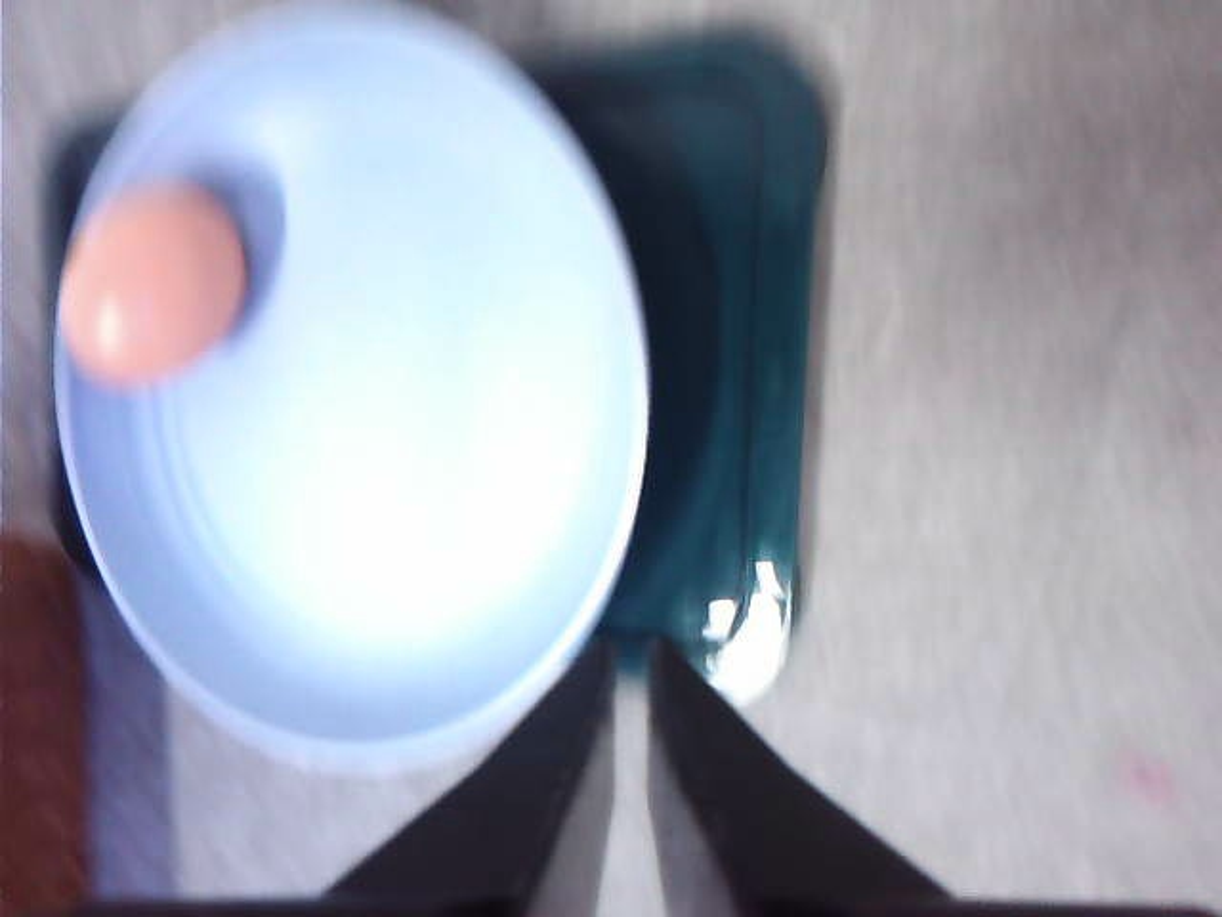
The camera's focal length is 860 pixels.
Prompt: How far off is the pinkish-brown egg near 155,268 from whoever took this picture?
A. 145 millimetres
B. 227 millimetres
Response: B. 227 millimetres

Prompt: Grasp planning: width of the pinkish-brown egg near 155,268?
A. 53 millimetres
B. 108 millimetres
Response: A. 53 millimetres

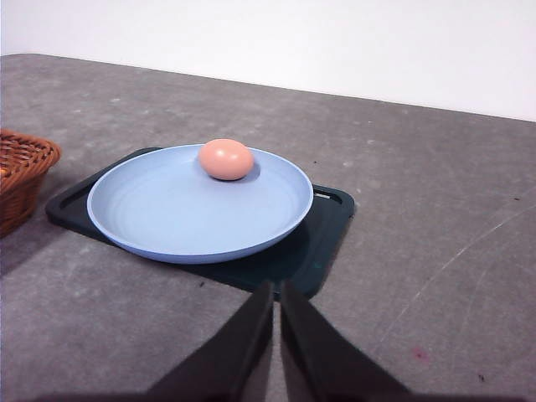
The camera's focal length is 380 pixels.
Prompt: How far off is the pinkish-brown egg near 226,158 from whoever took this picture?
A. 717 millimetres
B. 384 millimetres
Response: B. 384 millimetres

